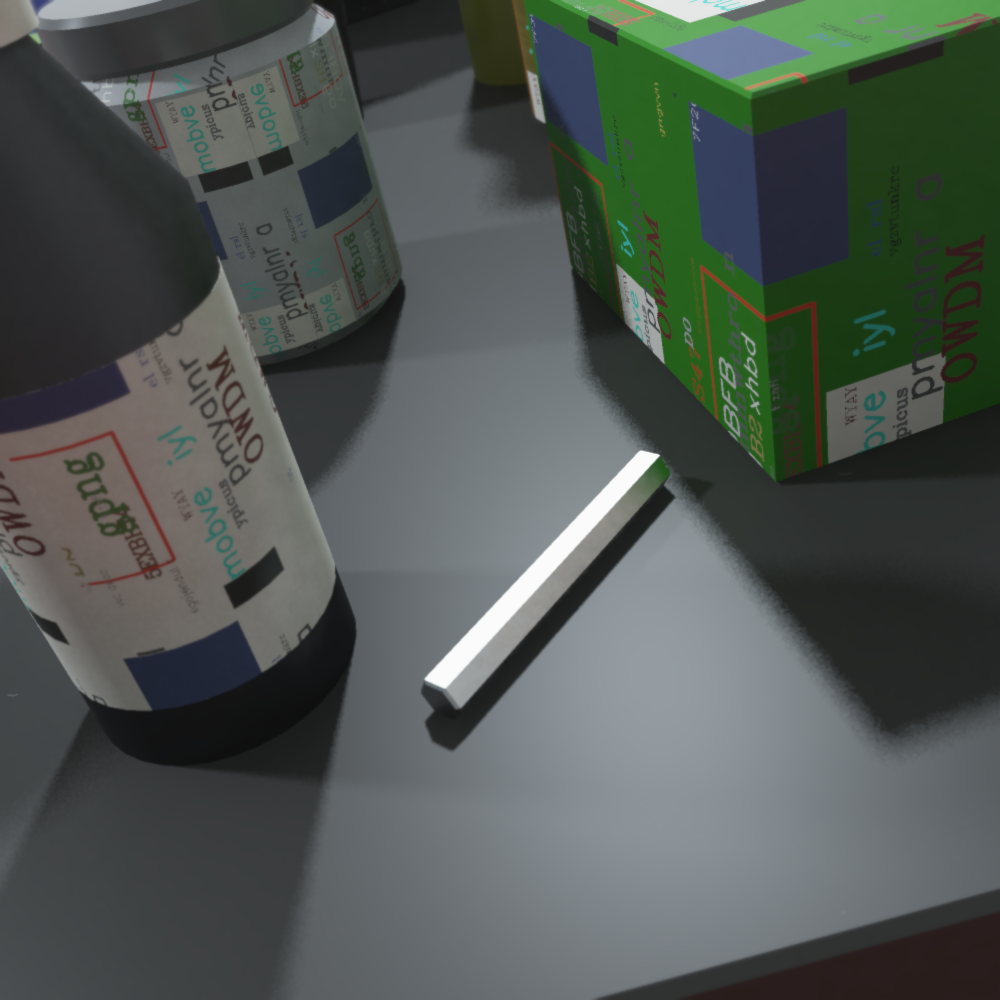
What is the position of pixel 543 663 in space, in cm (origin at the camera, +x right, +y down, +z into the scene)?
(0.8, 3.0, 20.1)

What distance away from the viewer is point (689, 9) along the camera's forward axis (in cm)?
23.1

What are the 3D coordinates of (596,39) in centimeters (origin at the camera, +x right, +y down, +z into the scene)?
(2.2, -10.3, 24.4)

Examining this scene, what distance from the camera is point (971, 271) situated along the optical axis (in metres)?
0.21

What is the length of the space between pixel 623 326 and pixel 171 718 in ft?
0.54

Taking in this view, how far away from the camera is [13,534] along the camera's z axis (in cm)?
16.9

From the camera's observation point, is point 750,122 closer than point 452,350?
Yes

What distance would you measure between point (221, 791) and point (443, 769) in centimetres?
4.0

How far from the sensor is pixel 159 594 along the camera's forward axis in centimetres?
17.5

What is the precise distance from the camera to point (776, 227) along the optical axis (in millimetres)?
196

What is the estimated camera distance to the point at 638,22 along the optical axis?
0.23m

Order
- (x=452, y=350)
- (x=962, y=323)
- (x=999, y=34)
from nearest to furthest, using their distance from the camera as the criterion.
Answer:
1. (x=999, y=34)
2. (x=962, y=323)
3. (x=452, y=350)

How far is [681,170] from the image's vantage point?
0.725 ft

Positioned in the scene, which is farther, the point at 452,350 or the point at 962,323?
the point at 452,350

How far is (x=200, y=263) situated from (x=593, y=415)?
121 mm

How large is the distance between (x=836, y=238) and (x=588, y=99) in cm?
8.9

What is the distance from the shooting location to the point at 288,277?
302mm
